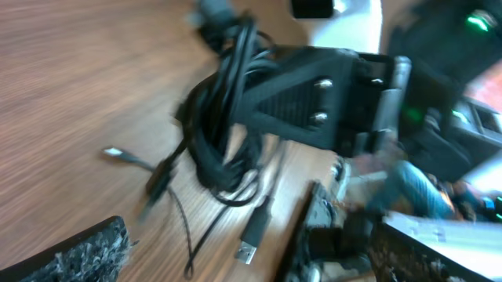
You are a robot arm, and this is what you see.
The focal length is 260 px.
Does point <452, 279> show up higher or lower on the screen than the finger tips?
lower
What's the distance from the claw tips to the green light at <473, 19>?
0.201 metres
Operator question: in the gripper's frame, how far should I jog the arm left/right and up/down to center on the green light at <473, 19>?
0.148 metres to the right; 0.071 metres up
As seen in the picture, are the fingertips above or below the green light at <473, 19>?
below
